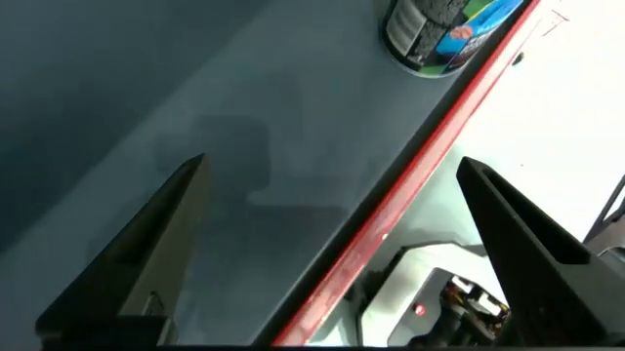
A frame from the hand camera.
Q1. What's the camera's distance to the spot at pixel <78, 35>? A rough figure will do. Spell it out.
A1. twenty-two centimetres

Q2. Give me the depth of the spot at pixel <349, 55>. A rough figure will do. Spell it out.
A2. twenty-two centimetres

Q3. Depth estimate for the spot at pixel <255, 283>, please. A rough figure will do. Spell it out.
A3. eighteen centimetres

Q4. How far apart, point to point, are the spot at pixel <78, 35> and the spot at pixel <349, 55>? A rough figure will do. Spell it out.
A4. nineteen centimetres

